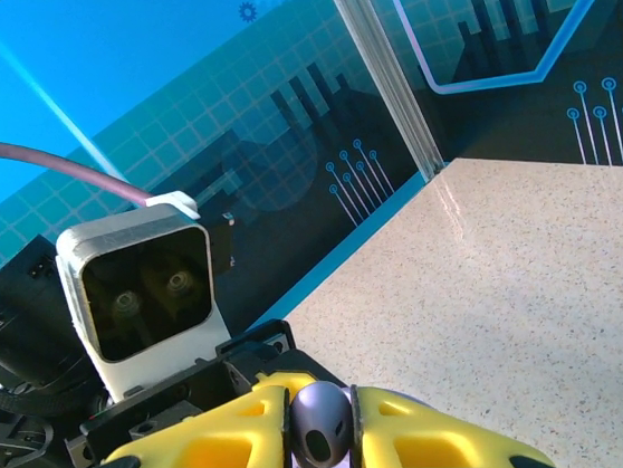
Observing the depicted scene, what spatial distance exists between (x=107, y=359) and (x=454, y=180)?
76.6 cm

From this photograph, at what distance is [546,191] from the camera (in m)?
0.649

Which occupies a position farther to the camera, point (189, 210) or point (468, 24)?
point (468, 24)

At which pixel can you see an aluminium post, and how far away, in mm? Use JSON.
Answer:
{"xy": [386, 69], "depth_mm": 834}

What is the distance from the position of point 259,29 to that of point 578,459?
2.378 ft

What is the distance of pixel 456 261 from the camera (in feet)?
2.088

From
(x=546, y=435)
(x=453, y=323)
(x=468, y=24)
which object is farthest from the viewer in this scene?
(x=468, y=24)

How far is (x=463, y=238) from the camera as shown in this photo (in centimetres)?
66.9

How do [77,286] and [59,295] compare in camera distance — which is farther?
[59,295]

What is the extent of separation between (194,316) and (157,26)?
25.44 inches

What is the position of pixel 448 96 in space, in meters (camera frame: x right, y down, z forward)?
(0.246, -0.246, 0.788)

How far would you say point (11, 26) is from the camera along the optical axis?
1.931ft

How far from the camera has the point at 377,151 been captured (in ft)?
2.909

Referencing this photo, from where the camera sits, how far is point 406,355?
0.546 m

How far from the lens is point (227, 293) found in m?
0.789

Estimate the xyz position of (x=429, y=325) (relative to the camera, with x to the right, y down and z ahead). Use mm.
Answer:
(154, 120, 566)

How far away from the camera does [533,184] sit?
2.230 ft

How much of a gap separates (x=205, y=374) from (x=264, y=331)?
4.0 cm
